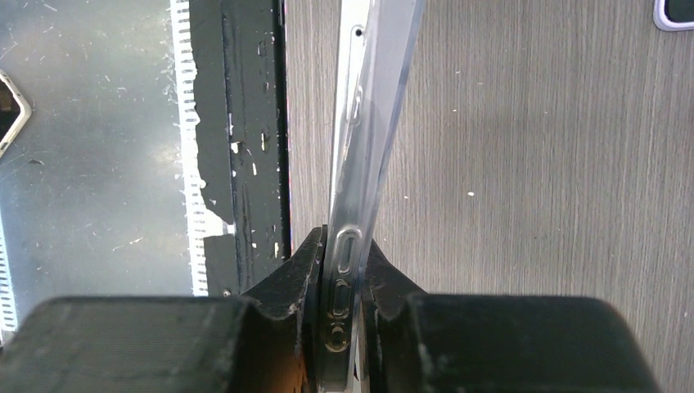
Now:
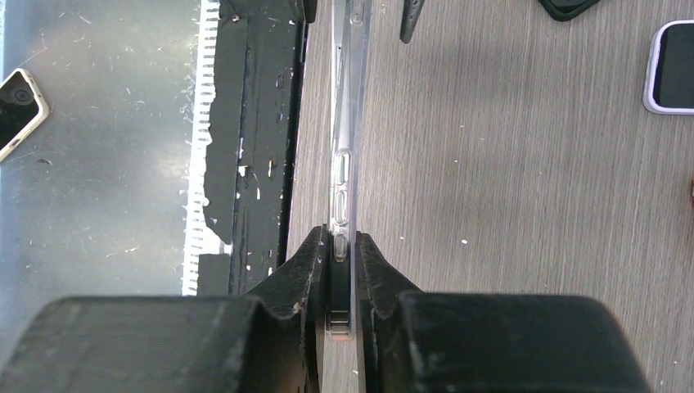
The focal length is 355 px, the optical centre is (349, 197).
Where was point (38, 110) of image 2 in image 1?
[20, 110]
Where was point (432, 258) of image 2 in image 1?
[439, 214]
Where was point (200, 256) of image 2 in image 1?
[204, 239]
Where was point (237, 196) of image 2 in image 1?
[233, 174]
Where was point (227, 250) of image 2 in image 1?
[231, 230]
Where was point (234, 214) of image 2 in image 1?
[233, 193]
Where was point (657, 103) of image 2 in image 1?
[670, 19]
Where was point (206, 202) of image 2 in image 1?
[203, 184]
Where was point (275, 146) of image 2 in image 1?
[265, 118]
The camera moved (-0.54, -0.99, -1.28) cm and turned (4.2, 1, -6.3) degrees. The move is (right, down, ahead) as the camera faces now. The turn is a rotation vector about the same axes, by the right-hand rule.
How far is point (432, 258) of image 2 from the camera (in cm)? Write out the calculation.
Same point in image 1: (439, 214)
Lens distortion: small
With the camera's turn undone = (439, 214) rotated by (-4.2, -1, 6.3) degrees = (429, 250)
Parallax in y = 250 − 258 = -8 px, too small to triangulate
Depth ≈ 36.3 cm
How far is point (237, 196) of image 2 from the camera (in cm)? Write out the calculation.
Same point in image 1: (233, 174)
Lens distortion: small
With the camera's turn undone = (233, 174) rotated by (-4.2, -1, 6.3) degrees = (228, 187)
Parallax in x = 228 − 237 = -9 px, too small to triangulate
Depth ≈ 41.9 cm
